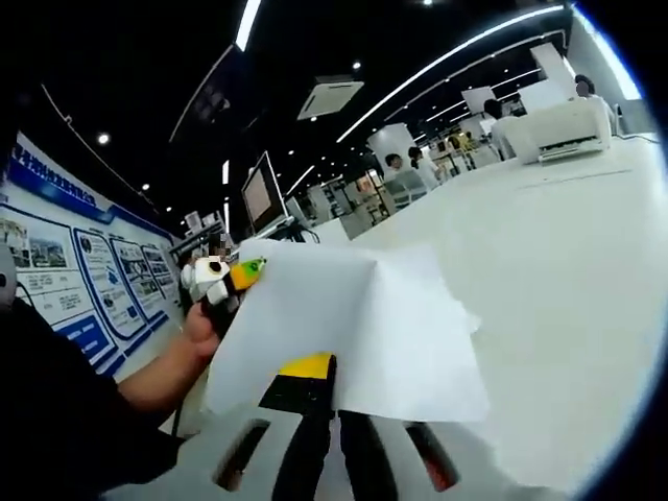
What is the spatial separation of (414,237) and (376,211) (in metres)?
4.596

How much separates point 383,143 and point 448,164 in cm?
331.9

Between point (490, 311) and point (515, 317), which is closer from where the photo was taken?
point (515, 317)

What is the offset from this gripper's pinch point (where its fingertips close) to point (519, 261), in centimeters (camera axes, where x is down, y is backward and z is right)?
(-4.8, -2.1, 15.7)

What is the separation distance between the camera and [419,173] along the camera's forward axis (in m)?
2.642

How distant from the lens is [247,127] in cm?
64.3

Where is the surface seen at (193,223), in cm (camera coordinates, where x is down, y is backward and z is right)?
(-63.4, -394.4, -300.1)

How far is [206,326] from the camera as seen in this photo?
260 millimetres

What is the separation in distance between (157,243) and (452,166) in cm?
563.0

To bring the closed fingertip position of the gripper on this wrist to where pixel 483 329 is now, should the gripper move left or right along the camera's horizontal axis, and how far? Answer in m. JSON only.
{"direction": "right", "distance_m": 0.087}

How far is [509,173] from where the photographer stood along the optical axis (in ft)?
1.494

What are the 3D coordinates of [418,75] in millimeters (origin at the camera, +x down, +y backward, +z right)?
(-3316, -2865, 1542)

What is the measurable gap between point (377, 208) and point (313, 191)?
5.422 feet

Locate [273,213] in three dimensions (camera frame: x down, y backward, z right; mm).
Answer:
(-137, -719, -207)

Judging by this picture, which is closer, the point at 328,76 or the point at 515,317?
the point at 515,317

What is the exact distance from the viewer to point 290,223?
67.0cm

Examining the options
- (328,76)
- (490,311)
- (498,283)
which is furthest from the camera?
(328,76)

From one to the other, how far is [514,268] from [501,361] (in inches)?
3.98

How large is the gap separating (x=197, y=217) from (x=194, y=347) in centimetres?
467.9

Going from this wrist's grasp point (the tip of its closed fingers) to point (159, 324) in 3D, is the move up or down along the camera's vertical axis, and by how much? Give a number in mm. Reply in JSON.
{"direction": "down", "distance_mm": 791}

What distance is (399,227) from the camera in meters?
0.519

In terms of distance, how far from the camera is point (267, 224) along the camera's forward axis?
786 millimetres

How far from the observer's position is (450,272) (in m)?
0.207

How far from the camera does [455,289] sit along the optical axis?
175mm

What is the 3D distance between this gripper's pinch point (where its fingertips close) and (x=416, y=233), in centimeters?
32.2

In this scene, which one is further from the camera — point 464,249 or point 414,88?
point 414,88

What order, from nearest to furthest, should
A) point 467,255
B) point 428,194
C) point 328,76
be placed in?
point 467,255 → point 428,194 → point 328,76
